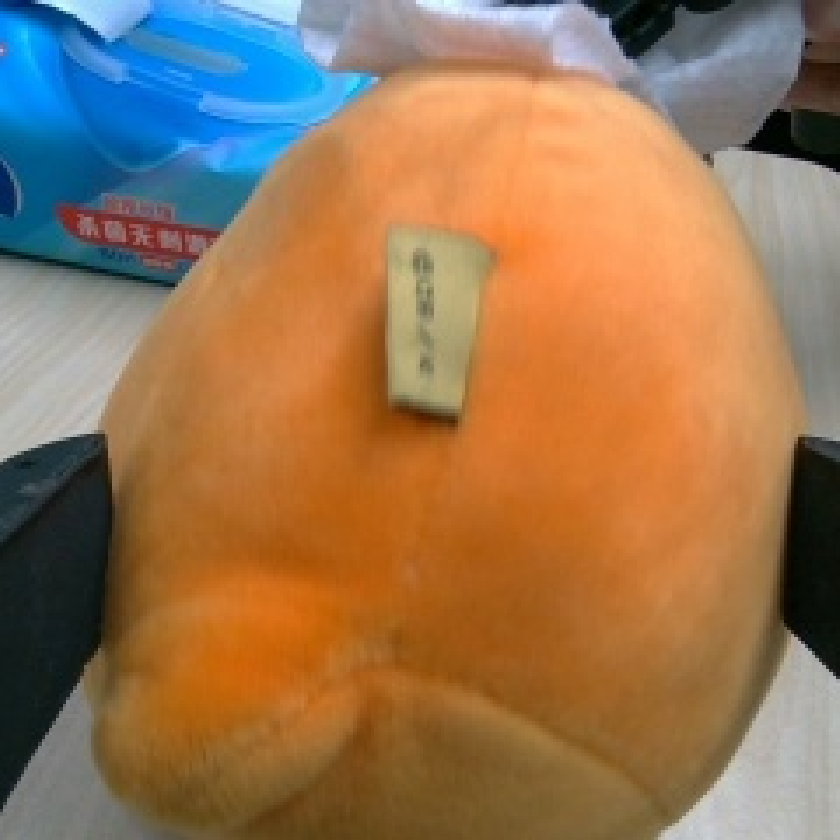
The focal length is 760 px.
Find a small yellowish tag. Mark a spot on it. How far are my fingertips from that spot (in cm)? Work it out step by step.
Where the fingertips would meet: at (442, 471), depth ≈ 11.4 cm
Small yellowish tag: at (435, 316), depth ≈ 7.5 cm
Ahead = object depth − fingertip depth = 7.5 − 11.4 = -3.9 cm
Right of the fingertips ≈ -0.4 cm
Down from the fingertips ≈ -1.8 cm
Distance = √(ahead² + right² + down²) = √((-3.9)² + (-0.4)² + (-1.8)²) = 4.3 cm
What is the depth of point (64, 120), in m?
0.239
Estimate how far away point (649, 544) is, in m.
0.074
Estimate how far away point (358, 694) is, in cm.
7.4
